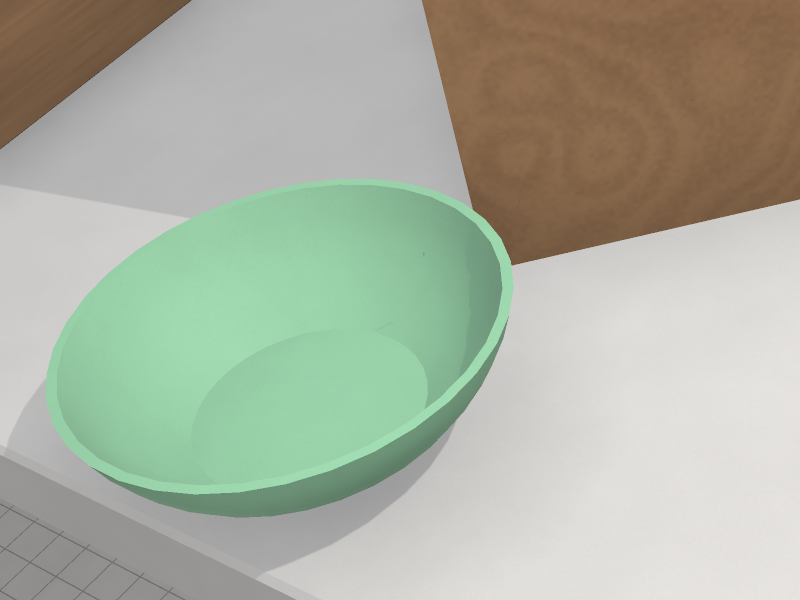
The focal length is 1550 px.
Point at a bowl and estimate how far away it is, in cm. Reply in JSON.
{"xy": [283, 347], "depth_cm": 46.1}
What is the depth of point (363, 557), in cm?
39.2
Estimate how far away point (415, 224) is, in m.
0.45
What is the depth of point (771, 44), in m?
0.43
